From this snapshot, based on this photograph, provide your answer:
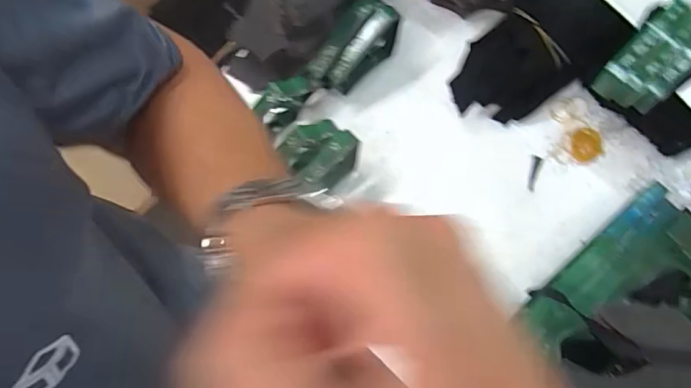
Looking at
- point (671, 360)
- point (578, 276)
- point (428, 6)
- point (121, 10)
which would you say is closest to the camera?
point (121, 10)

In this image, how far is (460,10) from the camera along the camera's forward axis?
0.897 meters

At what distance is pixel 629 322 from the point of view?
0.550 meters

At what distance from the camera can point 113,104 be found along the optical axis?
290 mm

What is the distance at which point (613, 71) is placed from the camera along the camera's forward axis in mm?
691

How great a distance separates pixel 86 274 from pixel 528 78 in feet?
2.474

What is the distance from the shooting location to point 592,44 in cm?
82.9

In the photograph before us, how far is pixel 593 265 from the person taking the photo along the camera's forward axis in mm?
672

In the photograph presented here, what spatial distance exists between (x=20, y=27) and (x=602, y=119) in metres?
0.832

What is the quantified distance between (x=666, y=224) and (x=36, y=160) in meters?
0.836

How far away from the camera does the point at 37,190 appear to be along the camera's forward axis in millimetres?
222

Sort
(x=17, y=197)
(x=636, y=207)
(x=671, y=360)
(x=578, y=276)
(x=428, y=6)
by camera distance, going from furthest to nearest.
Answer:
1. (x=428, y=6)
2. (x=636, y=207)
3. (x=578, y=276)
4. (x=671, y=360)
5. (x=17, y=197)

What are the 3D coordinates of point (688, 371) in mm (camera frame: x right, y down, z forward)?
(419, 216, 513)

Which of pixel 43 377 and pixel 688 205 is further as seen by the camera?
pixel 688 205

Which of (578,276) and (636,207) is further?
(636,207)

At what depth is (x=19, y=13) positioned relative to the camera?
0.233m

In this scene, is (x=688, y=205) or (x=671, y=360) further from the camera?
(x=688, y=205)

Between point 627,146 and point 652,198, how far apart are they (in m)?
0.102

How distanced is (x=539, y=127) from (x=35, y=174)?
2.597 ft

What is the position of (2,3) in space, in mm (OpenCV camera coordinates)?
(-148, -82, 227)

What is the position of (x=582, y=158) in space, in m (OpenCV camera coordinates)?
(0.430, -0.063, 0.807)

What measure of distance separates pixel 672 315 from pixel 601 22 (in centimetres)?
53.7

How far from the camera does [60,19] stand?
10.05 inches
